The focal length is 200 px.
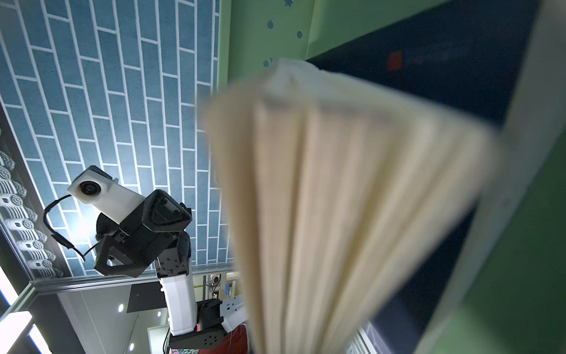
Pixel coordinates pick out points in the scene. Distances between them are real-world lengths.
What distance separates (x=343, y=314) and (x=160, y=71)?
651 millimetres

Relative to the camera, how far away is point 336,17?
15.7cm

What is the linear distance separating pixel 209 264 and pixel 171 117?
23.02 inches

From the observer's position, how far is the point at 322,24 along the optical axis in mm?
176

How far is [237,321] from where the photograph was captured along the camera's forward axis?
0.505m

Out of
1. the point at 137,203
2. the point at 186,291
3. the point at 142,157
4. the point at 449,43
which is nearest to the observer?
the point at 449,43

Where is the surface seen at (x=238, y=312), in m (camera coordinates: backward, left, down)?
(-0.517, 0.128, 0.308)

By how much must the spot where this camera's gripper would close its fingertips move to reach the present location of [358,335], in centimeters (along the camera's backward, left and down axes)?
(2.9, -2.4, -0.4)

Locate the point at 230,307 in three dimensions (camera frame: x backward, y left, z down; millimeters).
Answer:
(-528, 151, 304)

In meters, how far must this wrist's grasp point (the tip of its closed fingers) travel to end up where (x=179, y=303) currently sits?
0.429

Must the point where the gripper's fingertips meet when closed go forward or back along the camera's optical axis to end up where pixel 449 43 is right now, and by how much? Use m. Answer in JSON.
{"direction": "back", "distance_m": 0.033}

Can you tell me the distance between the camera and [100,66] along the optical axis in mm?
478

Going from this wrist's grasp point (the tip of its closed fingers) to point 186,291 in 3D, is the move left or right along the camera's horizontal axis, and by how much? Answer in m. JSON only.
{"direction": "left", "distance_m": 0.209}

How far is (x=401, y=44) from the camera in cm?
7.5

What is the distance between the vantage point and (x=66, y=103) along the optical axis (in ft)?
1.604

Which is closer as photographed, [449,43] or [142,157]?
[449,43]

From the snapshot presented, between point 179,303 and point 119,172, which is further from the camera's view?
point 119,172

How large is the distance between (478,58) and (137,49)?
2.166 ft

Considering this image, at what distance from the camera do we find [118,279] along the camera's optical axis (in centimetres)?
73.7

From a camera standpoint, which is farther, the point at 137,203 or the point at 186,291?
the point at 186,291

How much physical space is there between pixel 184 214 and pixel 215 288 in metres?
0.876

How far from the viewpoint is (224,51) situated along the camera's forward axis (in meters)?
0.179

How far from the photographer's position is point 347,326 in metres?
0.072

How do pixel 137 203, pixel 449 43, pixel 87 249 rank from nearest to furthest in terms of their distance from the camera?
pixel 449 43 → pixel 137 203 → pixel 87 249

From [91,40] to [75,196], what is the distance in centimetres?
42.4

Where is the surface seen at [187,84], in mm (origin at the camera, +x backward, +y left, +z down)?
(-547, 275, -257)

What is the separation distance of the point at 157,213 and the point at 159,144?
0.407 m
